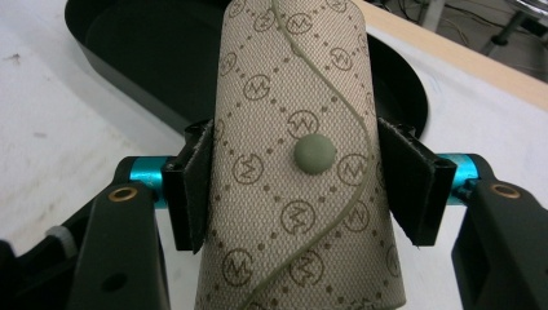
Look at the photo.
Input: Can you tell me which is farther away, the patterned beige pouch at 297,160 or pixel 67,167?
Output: Pixel 67,167 sits farther back.
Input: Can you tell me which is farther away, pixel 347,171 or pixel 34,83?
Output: Pixel 34,83 sits farther back.
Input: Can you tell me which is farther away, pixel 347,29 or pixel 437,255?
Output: Pixel 437,255 sits farther back.
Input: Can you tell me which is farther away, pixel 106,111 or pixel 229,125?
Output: Pixel 106,111 sits farther back.
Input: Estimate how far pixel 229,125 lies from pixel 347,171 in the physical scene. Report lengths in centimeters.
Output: Approximately 4.2 centimetres.
